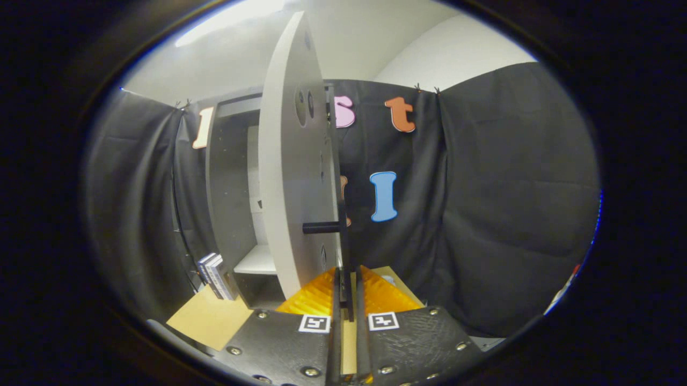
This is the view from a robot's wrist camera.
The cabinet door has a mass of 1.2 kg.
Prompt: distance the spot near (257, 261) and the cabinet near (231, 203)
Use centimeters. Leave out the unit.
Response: 25.1

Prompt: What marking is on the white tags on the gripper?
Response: They have black-and-white square marker patterns.

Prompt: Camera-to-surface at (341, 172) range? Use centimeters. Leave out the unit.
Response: 88.4

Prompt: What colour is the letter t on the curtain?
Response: Orange-brown

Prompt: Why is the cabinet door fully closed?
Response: It isn't closed; the cabinet door is standing open.

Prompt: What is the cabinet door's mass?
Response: 1.2 kg

